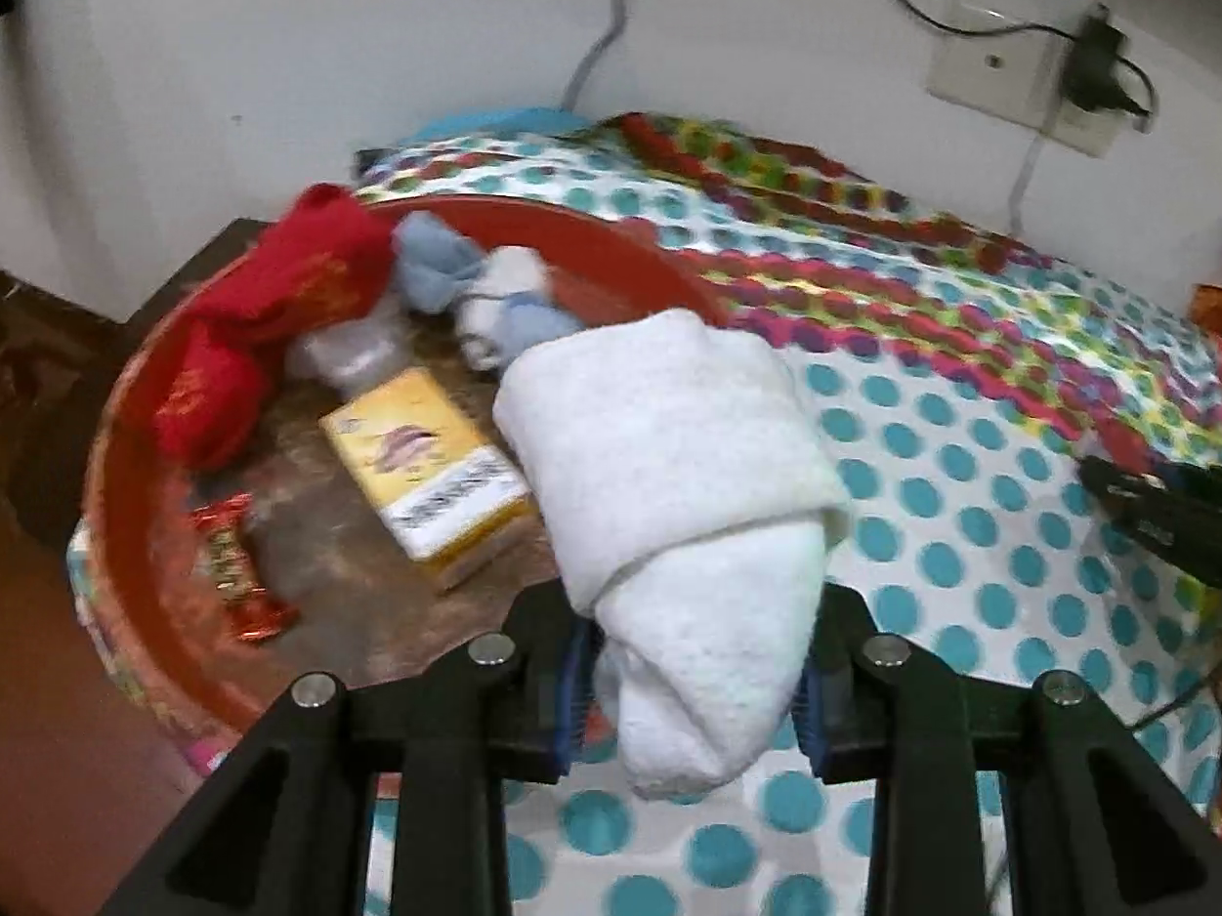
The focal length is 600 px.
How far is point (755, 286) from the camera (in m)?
0.374
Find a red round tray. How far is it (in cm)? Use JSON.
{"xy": [611, 284], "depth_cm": 34.5}
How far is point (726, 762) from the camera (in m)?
0.071
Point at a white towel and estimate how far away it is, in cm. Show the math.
Pixel: (687, 486)
Edge pixels: (565, 589), (840, 487)
Apparent size = √((840 - 565)² + (589 - 487)²) = 293 px
True size ≈ 4.4 cm
Depth = focal length × true size / apparent size = 600 × 4.4 / 293 = 9.0 cm
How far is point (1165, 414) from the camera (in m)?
0.347
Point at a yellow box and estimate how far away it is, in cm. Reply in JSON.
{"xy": [427, 469], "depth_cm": 21.1}
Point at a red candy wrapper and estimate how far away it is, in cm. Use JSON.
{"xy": [253, 614], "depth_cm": 16.9}
